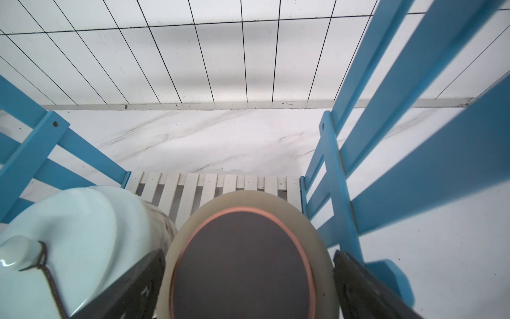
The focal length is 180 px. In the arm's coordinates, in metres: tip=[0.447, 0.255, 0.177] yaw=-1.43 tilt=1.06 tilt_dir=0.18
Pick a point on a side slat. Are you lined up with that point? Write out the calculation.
Side slat: pixel (192, 176)
Where the gripper would land if lowered vertically: (249, 261)
Offset right in the image ≈ -0.101 m
Offset up in the image ≈ 0.127 m
Image right, in the arm's axes = (cos(yaw), sin(yaw)) = (cos(-1.43), sin(-1.43)) = (0.140, -0.990)
Image up, in the arm's axes = (-sin(yaw), cos(yaw)) = (0.990, 0.140)
Move = offset right × image right + offset up × image up = -0.101 × (0.140, -0.990) + 0.127 × (0.990, 0.140) = (0.112, 0.118) m
New position = tip + move = (0.447, 0.255) + (0.112, 0.118) = (0.559, 0.373) m
Length of the move = √(0.112² + 0.118²) = 0.163 m
Lined up (within 0.02 m)? 0.163 ≥ 0.02, so no
